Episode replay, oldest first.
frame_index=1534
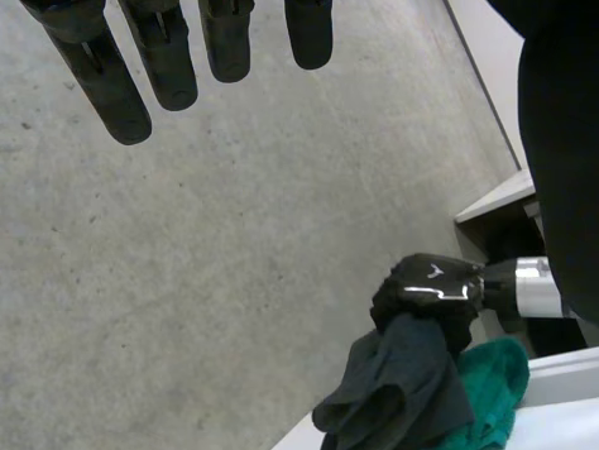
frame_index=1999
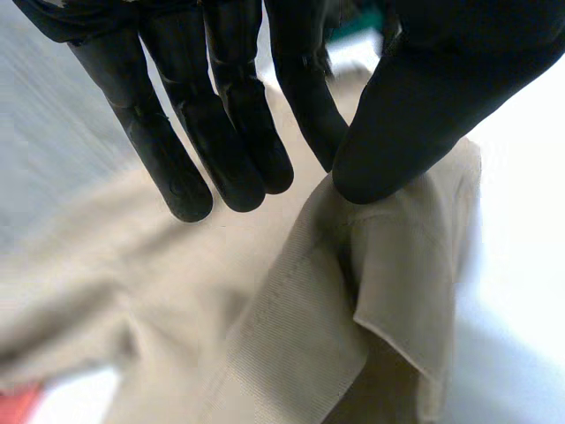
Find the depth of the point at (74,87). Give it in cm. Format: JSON {"value_cm": 64.8}
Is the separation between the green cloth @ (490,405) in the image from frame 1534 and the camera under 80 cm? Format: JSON {"value": true}
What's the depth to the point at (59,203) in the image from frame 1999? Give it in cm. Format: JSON {"value_cm": 66.0}
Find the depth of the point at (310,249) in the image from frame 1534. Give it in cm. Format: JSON {"value_cm": 106.4}
